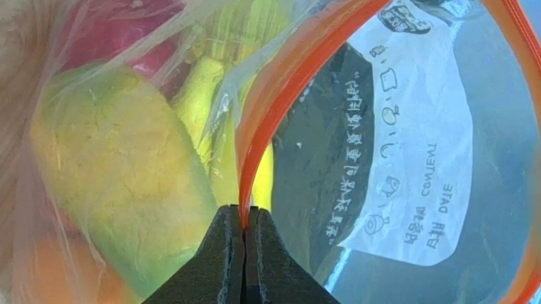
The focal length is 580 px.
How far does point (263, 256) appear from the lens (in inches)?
4.28

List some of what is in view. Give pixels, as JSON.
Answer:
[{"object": "red fruit", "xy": [117, 20]}]

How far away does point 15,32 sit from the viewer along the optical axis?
31.3 cm

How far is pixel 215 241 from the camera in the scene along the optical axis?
0.382 feet

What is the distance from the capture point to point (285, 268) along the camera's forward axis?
103mm

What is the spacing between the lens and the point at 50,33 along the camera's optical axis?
32.5cm

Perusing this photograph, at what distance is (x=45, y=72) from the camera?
31.9 cm

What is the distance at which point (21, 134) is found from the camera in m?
0.323

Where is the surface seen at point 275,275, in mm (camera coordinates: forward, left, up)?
(99, -1, -21)

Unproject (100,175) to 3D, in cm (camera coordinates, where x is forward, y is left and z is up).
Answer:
(23.1, 6.9, -1.0)

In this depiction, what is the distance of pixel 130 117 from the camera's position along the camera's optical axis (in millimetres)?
230
